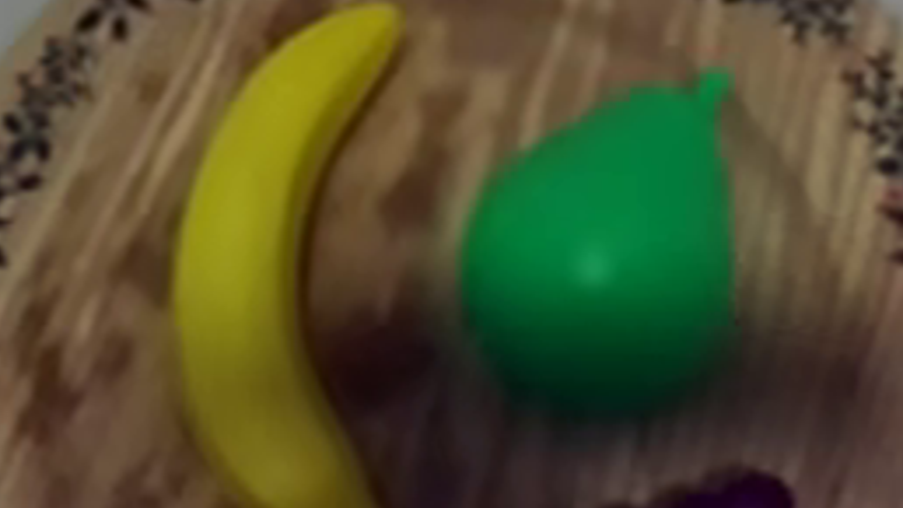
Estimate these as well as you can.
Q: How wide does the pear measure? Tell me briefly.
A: Edge to edge, the pear spans 6 centimeters.
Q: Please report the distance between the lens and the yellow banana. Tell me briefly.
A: The yellow banana has a depth from the camera of 32 centimeters.
